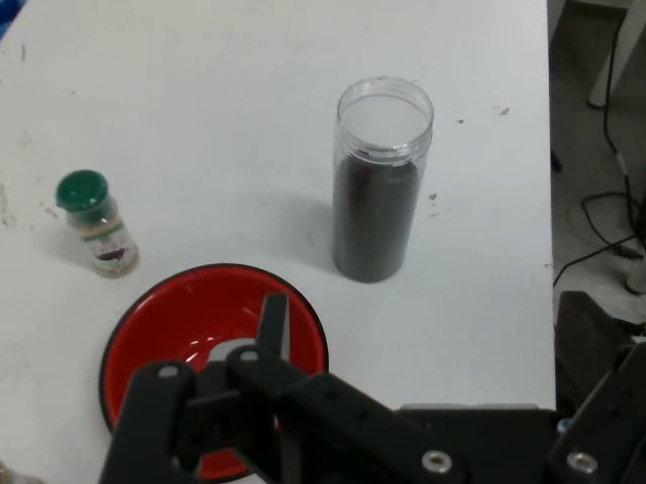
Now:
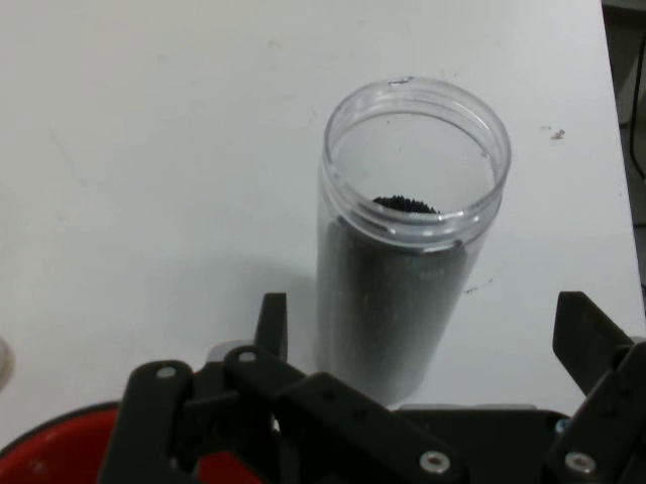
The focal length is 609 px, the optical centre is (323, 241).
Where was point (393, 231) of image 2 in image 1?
[371, 155]
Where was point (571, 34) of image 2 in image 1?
[521, 37]
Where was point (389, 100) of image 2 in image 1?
[373, 88]
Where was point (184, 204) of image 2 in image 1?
[242, 158]
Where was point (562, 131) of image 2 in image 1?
[507, 109]
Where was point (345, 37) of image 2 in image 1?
[354, 40]
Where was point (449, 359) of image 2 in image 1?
[418, 257]
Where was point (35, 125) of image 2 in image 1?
[137, 103]
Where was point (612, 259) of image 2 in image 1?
[532, 195]
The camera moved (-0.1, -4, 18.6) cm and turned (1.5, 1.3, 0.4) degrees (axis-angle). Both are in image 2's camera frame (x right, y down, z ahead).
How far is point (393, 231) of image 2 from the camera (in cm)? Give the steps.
Match in image 1: (371, 155)
Lens distortion: small
Without the rotation = (371, 155) rotated by (-1.5, -1.3, -0.4) degrees = (356, 171)
Parallax in y = 171 - 231 = -60 px
Pixels from centre = 171 - 241 = -70 px
Depth = (focal length * move down - pixels from centre * move ahead) / parallax = (609 * (-4) - (-70) * 18.6) / (-60) = (-2436 - (-1302)) / (-60) = -1134 / (-60) = 18.9 cm
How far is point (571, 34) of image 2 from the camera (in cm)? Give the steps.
Match in image 1: (521, 37)
Lens distortion: small
Without the rotation = (521, 37) rotated by (-1.5, -1.3, -0.4) degrees = (503, 55)
Parallax in x = 503 - 571 = -68 px
Pixels from centre = 503 - 323 = 180 px
Depth = (focal length * move right - pixels from centre * move ahead) / parallax = (609 * (-0.1) - 180 * 18.6) / (-68) = (-60.9 - 3348) / (-68) = -3408.9 / (-68) = 50.1 cm
